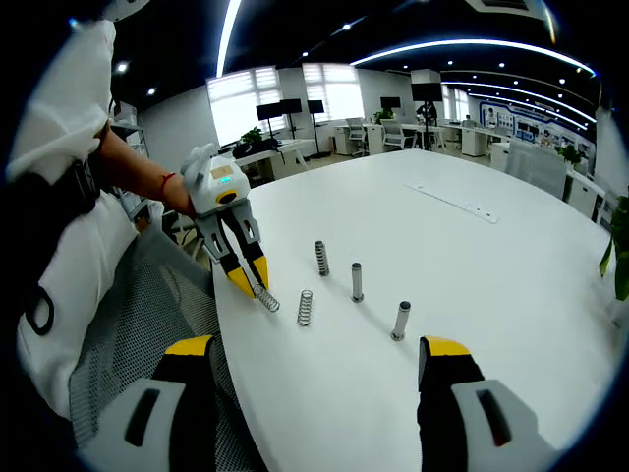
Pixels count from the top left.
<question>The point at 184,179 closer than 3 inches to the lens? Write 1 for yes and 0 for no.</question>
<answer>0</answer>
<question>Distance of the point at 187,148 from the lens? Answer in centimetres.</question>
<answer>340.7</answer>
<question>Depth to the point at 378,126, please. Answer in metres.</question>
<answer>3.363</answer>
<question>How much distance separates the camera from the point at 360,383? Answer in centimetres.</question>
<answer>17.8</answer>
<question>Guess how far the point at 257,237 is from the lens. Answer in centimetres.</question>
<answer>28.7</answer>
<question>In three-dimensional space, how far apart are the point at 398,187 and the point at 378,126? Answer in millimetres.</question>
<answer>3555</answer>
